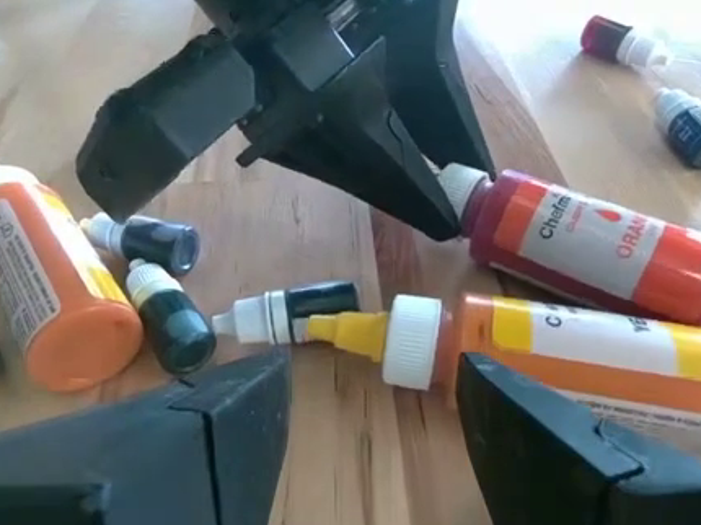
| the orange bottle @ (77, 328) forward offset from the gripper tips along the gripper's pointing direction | 0.044 m |
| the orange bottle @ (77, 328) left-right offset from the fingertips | 0.085 m to the left |
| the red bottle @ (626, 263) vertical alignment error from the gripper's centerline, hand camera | 0.005 m up |
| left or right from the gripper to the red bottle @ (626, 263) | right |
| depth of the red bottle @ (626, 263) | 0.158 m |
